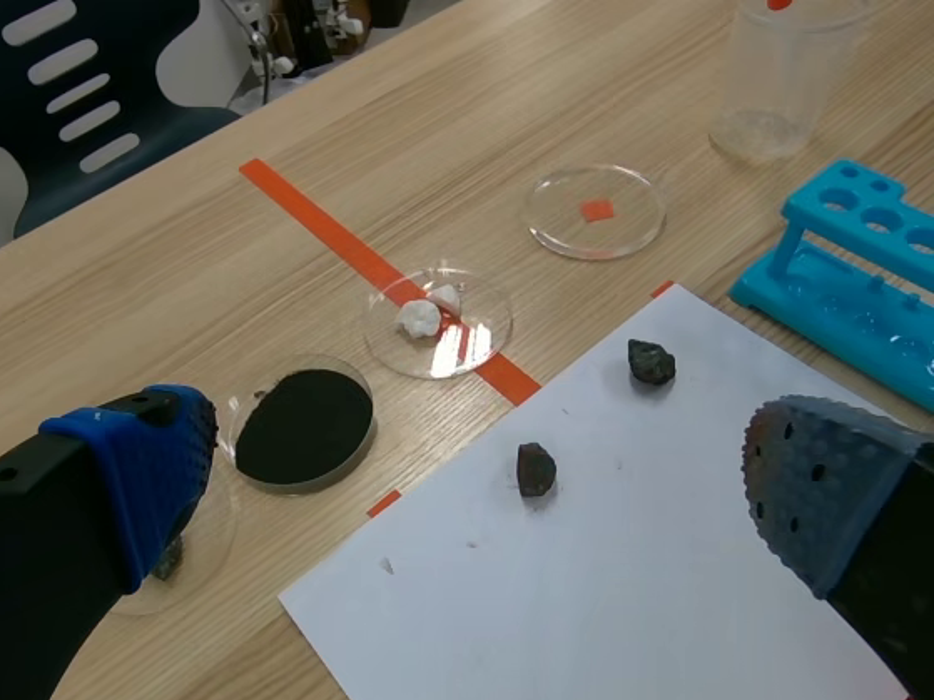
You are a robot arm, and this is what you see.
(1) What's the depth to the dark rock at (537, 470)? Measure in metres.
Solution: The dark rock at (537, 470) sits 0.324 metres from the camera.
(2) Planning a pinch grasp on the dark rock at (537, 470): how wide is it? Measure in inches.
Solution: In reality, the dark rock at (537, 470) is 0.8 inches wide.
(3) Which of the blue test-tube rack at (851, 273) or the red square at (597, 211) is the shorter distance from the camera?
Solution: The nearer to the camera, of the blue test-tube rack at (851, 273) and the red square at (597, 211), is the blue test-tube rack.
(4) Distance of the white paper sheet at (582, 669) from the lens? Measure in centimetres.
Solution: The white paper sheet at (582, 669) sits 28.5 centimetres from the camera.
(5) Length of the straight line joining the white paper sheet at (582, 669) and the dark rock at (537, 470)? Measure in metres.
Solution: The vector from the white paper sheet at (582, 669) to the dark rock at (537, 470) has a length of 0.093 metres.
